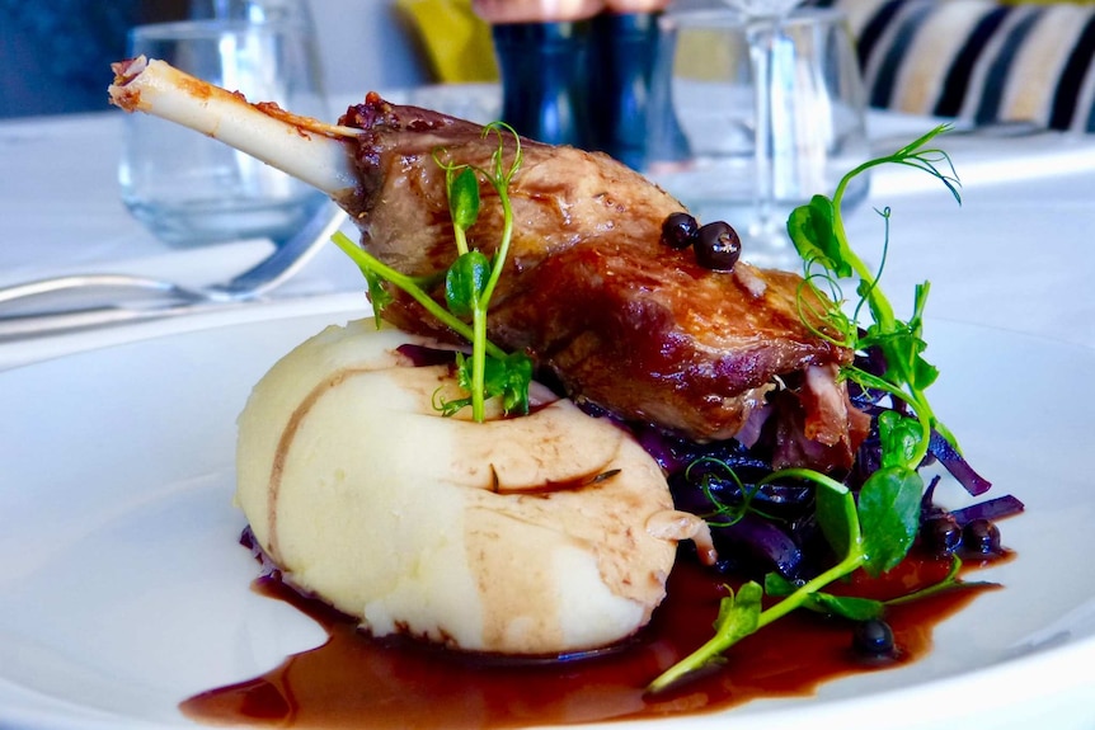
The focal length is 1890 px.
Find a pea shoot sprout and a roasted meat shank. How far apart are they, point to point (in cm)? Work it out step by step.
Pea shoot sprout: pixel (902, 437), depth ≈ 41.7 cm
Roasted meat shank: pixel (558, 267), depth ≈ 42.0 cm
Difference in the image plane ≈ 8.5 cm
Depth difference = 42.0 − 41.7 = 0.3 cm
Distance = √(difference in the image plane² + depth difference²) = √(8.5² + 0.3²) = 8.5 cm
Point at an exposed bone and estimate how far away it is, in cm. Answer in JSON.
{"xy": [238, 122], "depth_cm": 42.5}
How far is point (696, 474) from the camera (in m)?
0.45
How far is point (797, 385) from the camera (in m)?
0.43
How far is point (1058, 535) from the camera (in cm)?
42.6
